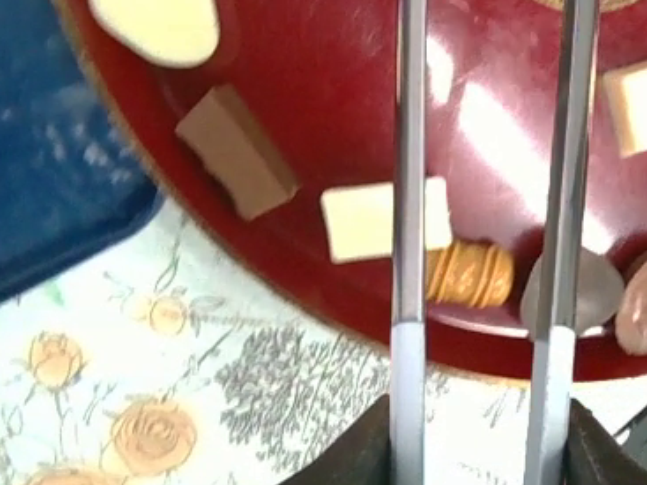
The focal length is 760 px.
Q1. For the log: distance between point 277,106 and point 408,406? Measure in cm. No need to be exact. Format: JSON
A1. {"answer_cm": 14}

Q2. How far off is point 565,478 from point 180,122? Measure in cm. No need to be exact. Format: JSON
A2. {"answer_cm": 15}

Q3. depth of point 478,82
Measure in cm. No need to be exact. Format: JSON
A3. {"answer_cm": 24}

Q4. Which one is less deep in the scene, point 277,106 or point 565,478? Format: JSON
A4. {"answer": "point 565,478"}

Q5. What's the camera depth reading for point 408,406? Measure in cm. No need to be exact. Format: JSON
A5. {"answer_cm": 12}

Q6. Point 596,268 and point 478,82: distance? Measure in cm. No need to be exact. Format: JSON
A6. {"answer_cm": 7}

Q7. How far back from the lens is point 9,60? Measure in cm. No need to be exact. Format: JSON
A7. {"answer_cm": 25}

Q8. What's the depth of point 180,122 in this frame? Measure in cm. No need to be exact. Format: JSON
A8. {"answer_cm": 23}

